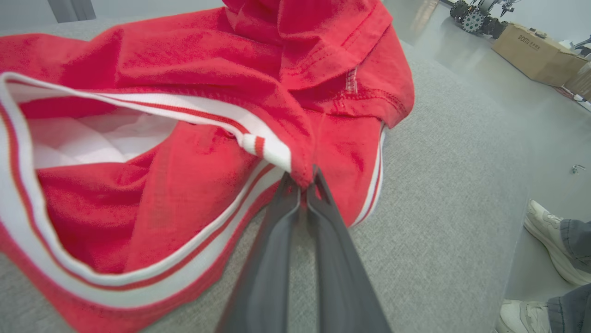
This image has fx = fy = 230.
How far away does the surface at (493, 280) sit from the point where this was shot?
[A] 10.4 centimeters
[B] 21.2 centimeters
[C] 30.3 centimeters
[D] 14.9 centimeters
Answer:
[D] 14.9 centimeters
Q: distance between the surface at (424, 124) and the surface at (444, 108)?
[A] 3.4 centimeters
[B] 6.5 centimeters
Answer:
[B] 6.5 centimeters
For my depth test, please say which of the surface at (431, 205) and the surface at (379, 233) is the farther object.
[A] the surface at (379, 233)
[B] the surface at (431, 205)
Answer:
[B] the surface at (431, 205)
How far are the surface at (431, 205) and the surface at (379, 233) from each other?
[A] 3.4 centimeters
[B] 1.0 centimeters
[C] 1.9 centimeters
[D] 6.3 centimeters
Answer:
[D] 6.3 centimeters
If I'm looking through this camera, how far away is the surface at (424, 124)?
[A] 23.7 centimeters
[B] 77.1 centimeters
[C] 35.1 centimeters
[D] 52.0 centimeters
Answer:
[A] 23.7 centimeters
